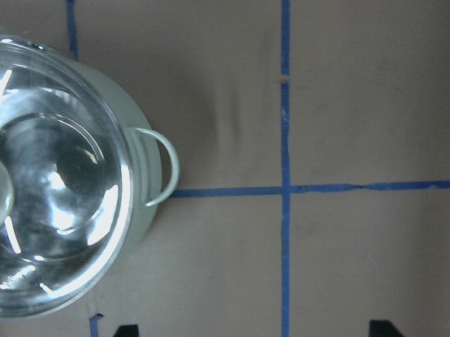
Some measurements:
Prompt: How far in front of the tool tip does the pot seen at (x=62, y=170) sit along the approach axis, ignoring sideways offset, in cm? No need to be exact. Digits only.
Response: 26

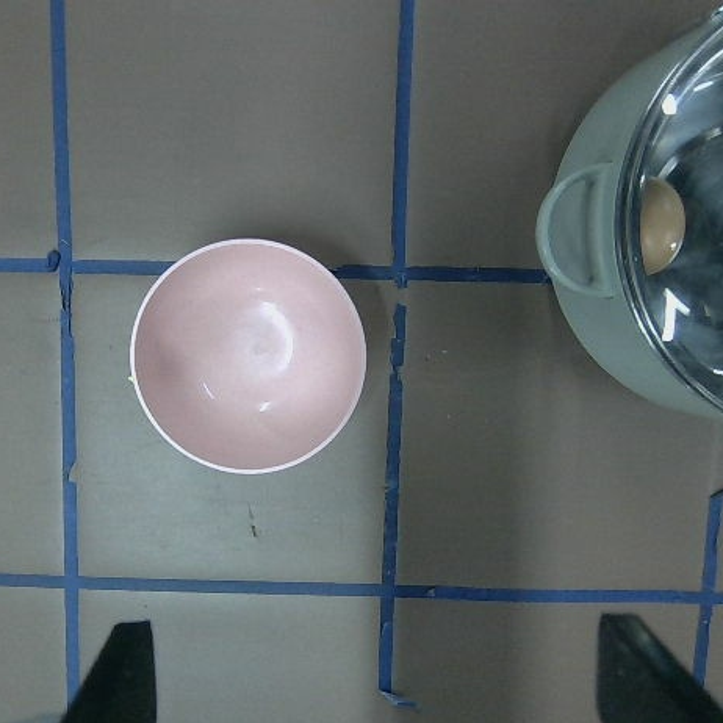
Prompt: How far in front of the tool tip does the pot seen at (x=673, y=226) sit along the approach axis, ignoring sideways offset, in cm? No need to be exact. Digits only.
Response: 29

